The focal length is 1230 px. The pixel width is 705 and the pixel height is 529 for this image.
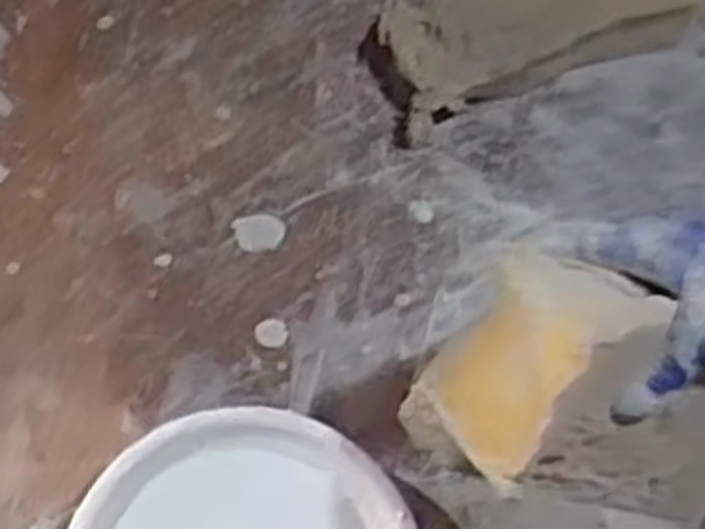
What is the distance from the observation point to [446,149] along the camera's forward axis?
0.735 metres

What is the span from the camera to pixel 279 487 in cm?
62.3

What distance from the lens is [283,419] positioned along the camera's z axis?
0.623 metres

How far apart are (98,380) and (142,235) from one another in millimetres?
90

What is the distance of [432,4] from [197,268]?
208 millimetres

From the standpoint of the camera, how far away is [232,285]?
70.6 cm

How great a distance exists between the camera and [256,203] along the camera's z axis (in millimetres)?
721

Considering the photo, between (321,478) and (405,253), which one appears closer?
(321,478)

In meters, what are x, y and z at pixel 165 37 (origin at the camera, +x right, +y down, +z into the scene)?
(-0.116, -0.141, 0.753)

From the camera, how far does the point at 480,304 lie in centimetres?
69.7

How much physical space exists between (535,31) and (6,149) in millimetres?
321

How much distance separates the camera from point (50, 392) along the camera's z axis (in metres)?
0.683

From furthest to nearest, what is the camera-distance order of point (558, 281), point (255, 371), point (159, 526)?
point (255, 371) → point (159, 526) → point (558, 281)

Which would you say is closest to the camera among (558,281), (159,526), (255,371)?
(558,281)

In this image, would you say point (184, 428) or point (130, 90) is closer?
point (184, 428)

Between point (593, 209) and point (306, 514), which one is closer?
point (306, 514)

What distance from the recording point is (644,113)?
0.745 m

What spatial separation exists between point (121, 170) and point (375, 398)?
20.3 cm

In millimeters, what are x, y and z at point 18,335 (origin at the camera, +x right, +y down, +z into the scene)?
(-191, 41, 696)

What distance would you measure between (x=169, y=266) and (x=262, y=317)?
6.4cm

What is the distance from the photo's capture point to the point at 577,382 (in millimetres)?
469

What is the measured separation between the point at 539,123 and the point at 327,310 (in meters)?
0.173

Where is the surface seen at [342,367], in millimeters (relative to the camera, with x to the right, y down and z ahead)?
(-5, 58, 690)
